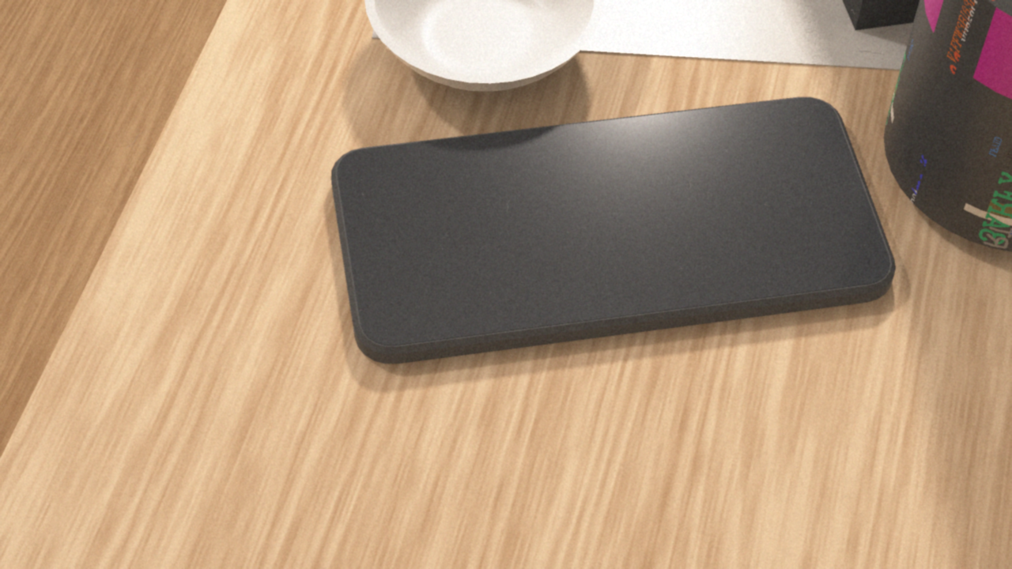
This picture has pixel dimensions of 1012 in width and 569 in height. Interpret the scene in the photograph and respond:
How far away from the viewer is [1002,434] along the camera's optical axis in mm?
520

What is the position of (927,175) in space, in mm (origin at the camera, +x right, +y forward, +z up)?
(124, 547, 32)

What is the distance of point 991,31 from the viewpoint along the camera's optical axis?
493 millimetres

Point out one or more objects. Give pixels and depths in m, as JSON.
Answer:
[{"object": "phone", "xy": [605, 229], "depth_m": 0.550}]

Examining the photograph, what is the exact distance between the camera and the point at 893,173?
0.566 m

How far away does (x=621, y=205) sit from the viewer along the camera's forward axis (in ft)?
1.823

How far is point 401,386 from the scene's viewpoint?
52.5 centimetres

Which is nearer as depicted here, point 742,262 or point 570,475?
point 570,475

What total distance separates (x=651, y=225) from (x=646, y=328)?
3.4 cm

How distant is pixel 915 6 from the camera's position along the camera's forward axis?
0.608 m

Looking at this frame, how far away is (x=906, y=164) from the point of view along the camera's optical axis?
55.6cm

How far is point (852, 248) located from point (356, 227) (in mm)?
146

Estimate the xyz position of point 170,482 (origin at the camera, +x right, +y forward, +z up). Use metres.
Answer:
(-0.091, 0.505, -0.054)

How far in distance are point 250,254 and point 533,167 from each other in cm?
8.9

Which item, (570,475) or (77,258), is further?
(77,258)

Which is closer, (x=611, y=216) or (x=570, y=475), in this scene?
(x=570, y=475)

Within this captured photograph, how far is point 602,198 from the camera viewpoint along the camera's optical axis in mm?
557
